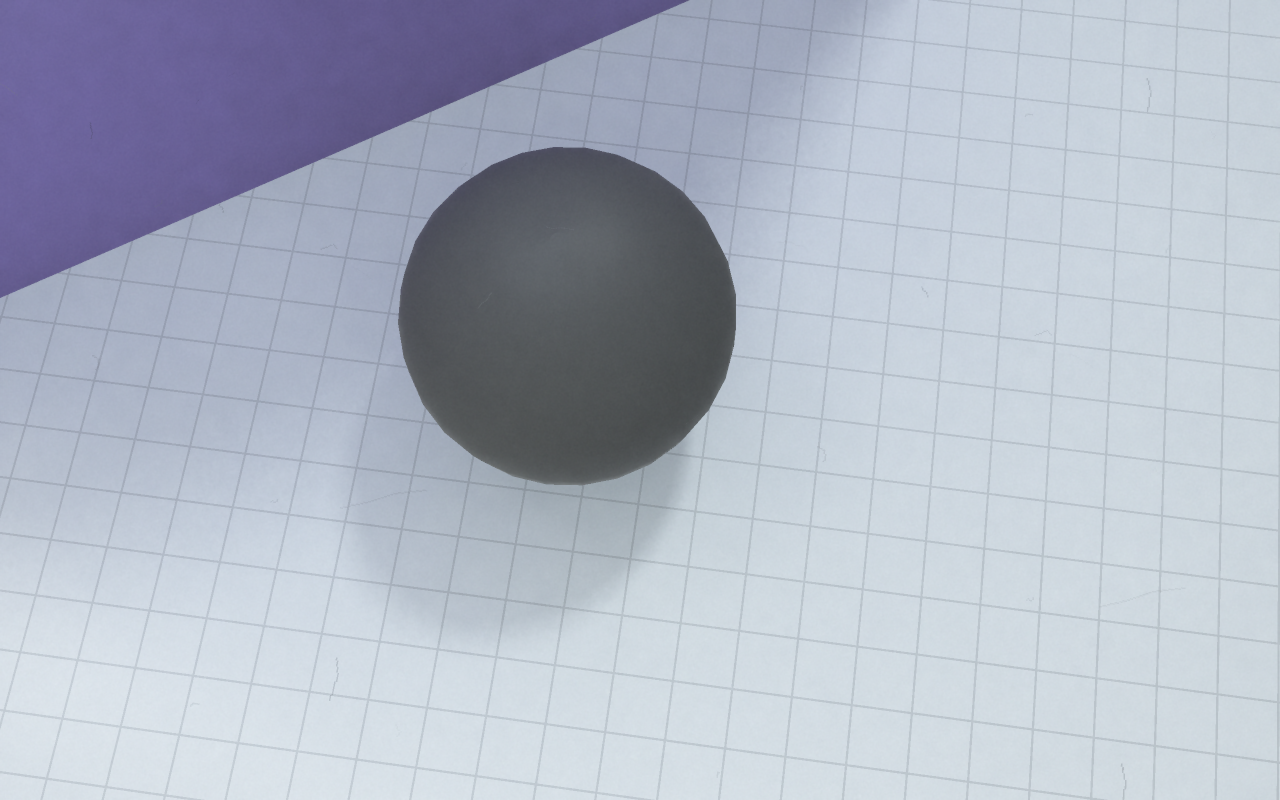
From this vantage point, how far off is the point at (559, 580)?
about 36.0 centimeters

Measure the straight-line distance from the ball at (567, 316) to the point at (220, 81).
about 9.8 centimeters

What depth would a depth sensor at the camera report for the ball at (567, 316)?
about 31.2 centimeters

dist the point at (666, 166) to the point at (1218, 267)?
about 12.5 centimeters

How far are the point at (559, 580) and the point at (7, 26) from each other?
about 15.0 centimeters

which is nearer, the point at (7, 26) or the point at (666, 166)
the point at (7, 26)

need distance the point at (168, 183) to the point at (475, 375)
about 10.2 centimeters

